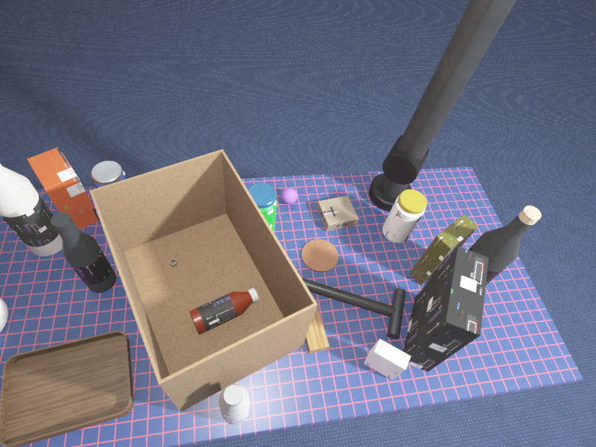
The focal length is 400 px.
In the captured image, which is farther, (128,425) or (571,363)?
(571,363)

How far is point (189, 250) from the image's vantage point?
0.921 metres

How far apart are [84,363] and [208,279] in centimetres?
28.1

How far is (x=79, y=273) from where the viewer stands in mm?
771

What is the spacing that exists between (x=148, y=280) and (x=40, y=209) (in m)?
0.252

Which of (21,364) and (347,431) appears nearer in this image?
(21,364)

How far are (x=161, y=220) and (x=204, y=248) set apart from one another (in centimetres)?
11.7

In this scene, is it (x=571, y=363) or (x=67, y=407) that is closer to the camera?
(x=67, y=407)

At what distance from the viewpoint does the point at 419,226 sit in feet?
3.389

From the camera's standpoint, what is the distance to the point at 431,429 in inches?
64.46

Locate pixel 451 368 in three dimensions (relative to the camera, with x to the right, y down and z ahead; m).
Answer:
(0.321, 0.303, 0.832)

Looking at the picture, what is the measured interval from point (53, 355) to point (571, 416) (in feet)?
6.555

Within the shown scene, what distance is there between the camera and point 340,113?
8.839ft

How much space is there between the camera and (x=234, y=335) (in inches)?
32.31

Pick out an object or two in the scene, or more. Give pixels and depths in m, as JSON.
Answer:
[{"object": "bottle", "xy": [222, 310], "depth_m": 0.797}, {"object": "tray", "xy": [65, 388], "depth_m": 0.733}, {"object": "jar", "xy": [404, 215], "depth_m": 0.903}]

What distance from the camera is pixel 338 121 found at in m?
2.649

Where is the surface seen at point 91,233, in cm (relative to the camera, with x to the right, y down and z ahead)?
(-47.9, 2.3, 92.3)

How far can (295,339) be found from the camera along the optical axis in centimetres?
74.7
